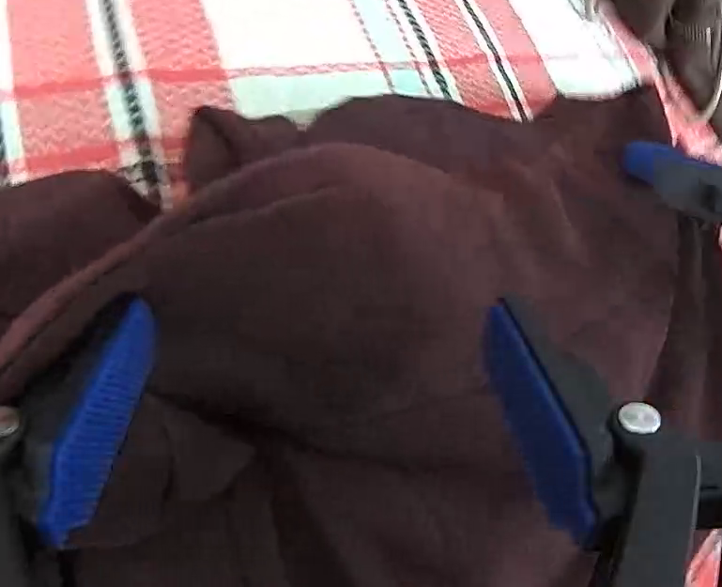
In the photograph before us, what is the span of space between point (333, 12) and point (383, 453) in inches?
7.56

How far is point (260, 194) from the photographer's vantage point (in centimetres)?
12.9

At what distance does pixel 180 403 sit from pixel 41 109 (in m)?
0.10

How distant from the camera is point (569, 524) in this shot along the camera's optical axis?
7.7 centimetres

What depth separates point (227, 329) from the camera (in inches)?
5.21

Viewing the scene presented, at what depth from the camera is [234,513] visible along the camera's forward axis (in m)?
0.14

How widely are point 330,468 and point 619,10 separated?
1.348 feet

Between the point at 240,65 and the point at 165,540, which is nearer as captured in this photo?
the point at 165,540

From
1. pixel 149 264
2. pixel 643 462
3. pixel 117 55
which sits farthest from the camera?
pixel 117 55

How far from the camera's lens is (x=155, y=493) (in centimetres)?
13.0

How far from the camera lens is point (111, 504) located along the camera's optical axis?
123 mm

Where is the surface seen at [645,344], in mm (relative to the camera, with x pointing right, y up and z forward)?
(121, -27, 227)

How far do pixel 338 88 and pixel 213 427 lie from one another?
146 mm

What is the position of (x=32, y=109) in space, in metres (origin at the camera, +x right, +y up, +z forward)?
(-0.105, 0.055, 0.155)

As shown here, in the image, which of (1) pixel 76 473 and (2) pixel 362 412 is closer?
(1) pixel 76 473

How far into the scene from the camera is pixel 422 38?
0.26 metres

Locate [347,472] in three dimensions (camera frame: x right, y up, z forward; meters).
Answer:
(-0.003, -0.049, 0.152)

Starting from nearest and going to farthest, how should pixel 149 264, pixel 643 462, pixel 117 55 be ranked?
pixel 643 462 < pixel 149 264 < pixel 117 55

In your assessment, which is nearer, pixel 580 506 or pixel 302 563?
pixel 580 506

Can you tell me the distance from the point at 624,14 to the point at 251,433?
41.6 cm

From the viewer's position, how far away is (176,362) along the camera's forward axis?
132 mm

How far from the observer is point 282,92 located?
0.21 metres

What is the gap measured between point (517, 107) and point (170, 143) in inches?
7.31
